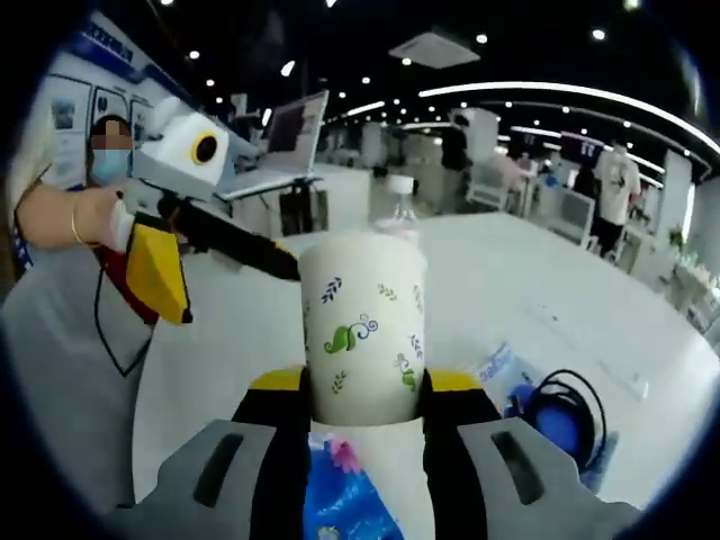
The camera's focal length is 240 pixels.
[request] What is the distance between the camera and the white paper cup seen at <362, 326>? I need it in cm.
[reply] 8.9
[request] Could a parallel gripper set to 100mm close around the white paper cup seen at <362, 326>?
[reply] yes
